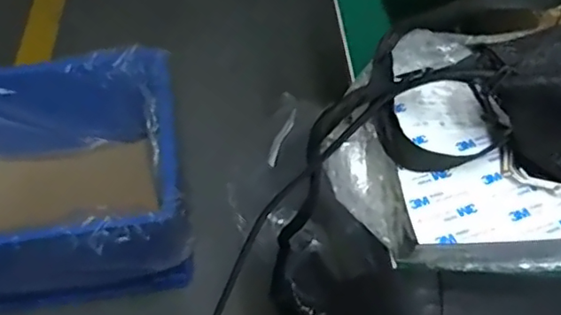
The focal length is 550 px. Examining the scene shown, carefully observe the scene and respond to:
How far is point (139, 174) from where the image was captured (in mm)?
1363

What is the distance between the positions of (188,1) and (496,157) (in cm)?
192.7

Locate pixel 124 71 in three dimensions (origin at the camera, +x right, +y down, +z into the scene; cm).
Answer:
(-33.8, -18.6, 116.8)

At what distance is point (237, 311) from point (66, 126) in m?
0.605

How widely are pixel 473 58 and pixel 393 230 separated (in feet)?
0.386

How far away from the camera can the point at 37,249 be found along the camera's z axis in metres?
0.893

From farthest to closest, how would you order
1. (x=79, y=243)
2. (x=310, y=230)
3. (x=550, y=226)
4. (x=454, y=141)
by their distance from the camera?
1. (x=79, y=243)
2. (x=310, y=230)
3. (x=454, y=141)
4. (x=550, y=226)

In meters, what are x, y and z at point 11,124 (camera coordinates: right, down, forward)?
(-0.619, -0.076, 1.228)

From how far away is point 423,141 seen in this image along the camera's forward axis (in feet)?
1.192

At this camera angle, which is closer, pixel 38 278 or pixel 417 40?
pixel 417 40

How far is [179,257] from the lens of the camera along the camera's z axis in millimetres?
1006

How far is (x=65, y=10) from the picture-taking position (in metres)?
1.904

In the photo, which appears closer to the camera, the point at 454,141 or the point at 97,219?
the point at 454,141

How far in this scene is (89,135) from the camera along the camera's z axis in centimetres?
130.7

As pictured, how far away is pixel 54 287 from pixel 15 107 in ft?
1.453

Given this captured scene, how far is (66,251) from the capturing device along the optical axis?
0.903m

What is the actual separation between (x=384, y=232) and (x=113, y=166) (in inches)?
43.24

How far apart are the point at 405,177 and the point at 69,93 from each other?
1.070 m

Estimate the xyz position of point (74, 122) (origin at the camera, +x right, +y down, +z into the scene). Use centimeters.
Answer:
(-49.3, -8.3, 128.0)

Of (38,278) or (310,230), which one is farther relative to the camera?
(38,278)

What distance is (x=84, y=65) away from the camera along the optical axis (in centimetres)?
119.3

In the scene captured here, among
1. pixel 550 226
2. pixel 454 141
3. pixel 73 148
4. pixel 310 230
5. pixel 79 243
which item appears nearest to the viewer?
pixel 550 226

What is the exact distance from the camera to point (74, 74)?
1.221 meters
